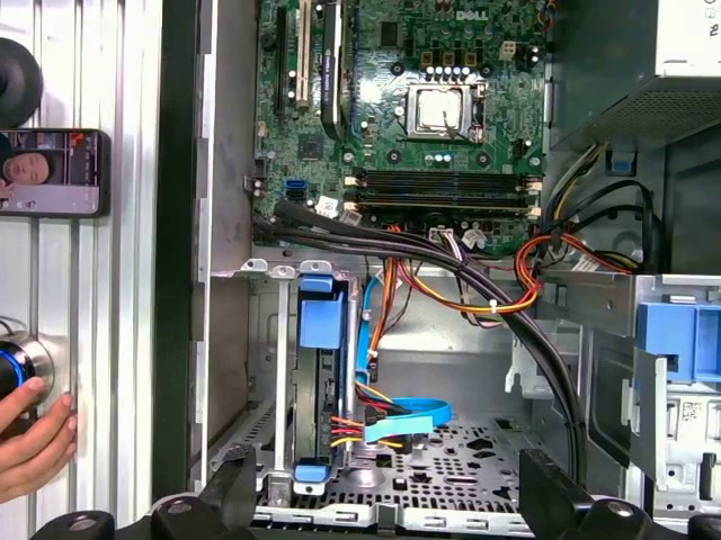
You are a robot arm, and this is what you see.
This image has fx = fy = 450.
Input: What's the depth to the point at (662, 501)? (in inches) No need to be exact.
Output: About 9 in.
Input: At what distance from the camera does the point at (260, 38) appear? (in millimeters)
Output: About 381 mm.
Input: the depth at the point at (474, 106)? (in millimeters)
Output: About 369 mm.
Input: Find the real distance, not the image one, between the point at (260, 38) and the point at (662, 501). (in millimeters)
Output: About 431 mm.
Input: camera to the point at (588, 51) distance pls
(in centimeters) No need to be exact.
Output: About 31 cm.
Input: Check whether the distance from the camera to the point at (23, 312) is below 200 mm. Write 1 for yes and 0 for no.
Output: 0
